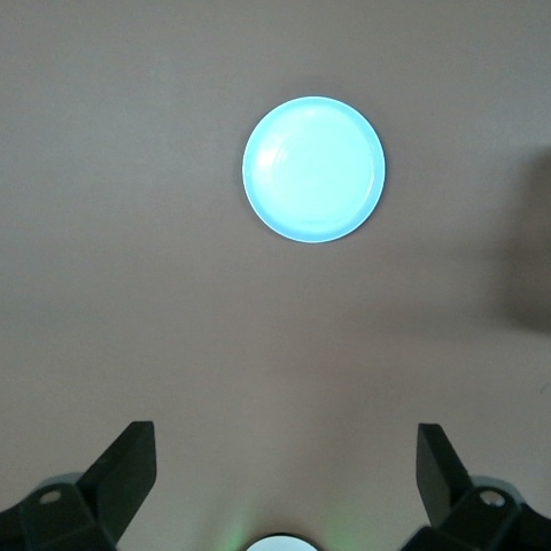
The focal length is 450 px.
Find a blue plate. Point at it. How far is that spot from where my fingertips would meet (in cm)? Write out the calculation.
Where the fingertips would meet: at (285, 448), depth ≈ 16.4 cm
Blue plate: at (313, 155), depth ≈ 58.4 cm
Ahead = object depth - fingertip depth = 58.4 - 16.4 = 42.0 cm
Right of the fingertips ≈ 1.1 cm
Down from the fingertips ≈ -22.6 cm
Distance = √(ahead² + right² + down²) = √(42.0² + 1.1² + (-22.6)²) = 47.7 cm
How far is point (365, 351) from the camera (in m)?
0.644
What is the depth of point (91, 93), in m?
0.586
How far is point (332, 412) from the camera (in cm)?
66.5
